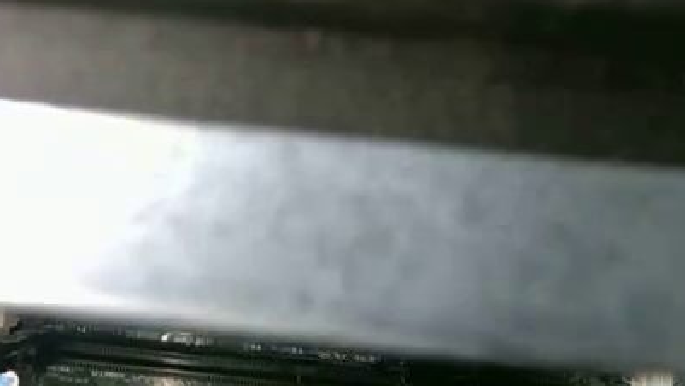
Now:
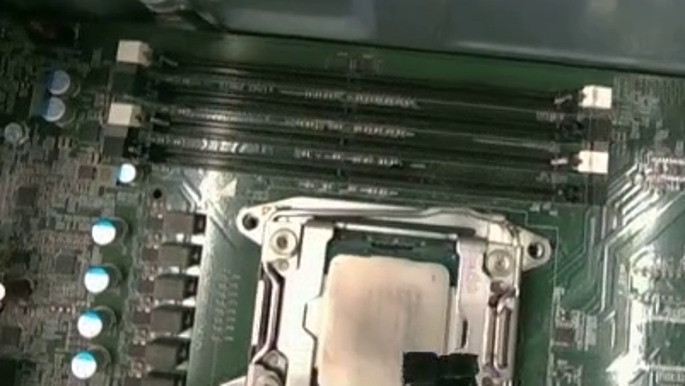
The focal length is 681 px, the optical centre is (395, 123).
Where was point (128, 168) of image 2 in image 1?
[10, 377]
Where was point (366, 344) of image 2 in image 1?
out of view
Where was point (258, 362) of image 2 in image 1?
out of view
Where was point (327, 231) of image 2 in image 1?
out of view
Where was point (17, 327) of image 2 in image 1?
out of view
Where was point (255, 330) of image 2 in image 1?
out of view
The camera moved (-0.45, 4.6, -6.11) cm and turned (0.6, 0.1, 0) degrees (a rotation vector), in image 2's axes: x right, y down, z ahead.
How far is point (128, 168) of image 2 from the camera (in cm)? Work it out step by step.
Match in image 1: (10, 377)
Lens distortion: small
With the camera's turn undone = (10, 377) rotated by (-0.6, -0.1, 0) degrees = (7, 385)
Disparity in y = 385 − 168 = 217 px
Pixels from centre = 385 − 123 = 262 px
Depth = (focal length × move down − pixels from centre × move ahead) ÷ disparity = (681 × 4.6 − 262 × (-6.11)) ÷ 217 = (3132.6 − (-1600.82)) ÷ 217 = 4733.42 ÷ 217 = 21.8 cm
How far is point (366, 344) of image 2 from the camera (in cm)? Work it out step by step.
Match in image 1: out of view, so can't triangulate
Estimated depth ≈ 21.0 cm
